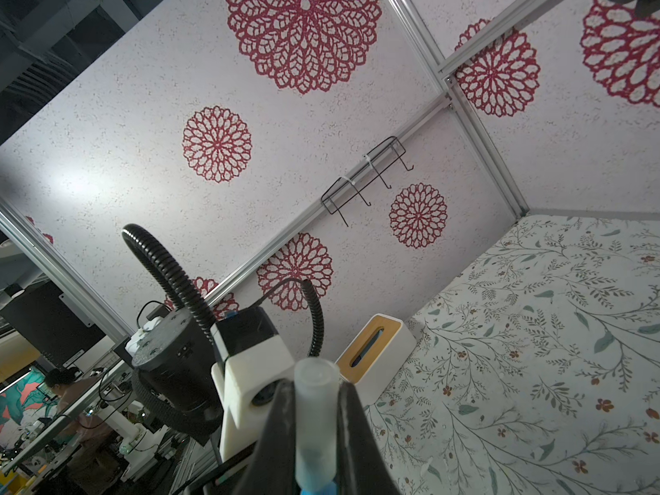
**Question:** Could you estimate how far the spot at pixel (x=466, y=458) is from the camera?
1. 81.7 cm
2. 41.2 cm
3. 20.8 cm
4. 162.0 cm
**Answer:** 2. 41.2 cm

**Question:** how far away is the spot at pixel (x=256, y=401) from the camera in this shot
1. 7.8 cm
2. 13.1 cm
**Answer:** 2. 13.1 cm

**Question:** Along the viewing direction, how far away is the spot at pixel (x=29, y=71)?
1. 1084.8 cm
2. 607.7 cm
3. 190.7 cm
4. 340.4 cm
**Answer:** 3. 190.7 cm

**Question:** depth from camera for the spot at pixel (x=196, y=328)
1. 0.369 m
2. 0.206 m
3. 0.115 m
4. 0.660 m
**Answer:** 2. 0.206 m

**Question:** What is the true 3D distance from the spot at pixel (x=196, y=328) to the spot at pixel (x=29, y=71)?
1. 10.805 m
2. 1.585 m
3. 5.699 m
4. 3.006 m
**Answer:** 4. 3.006 m

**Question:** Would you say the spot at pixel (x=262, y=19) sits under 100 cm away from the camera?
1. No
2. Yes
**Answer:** 2. Yes

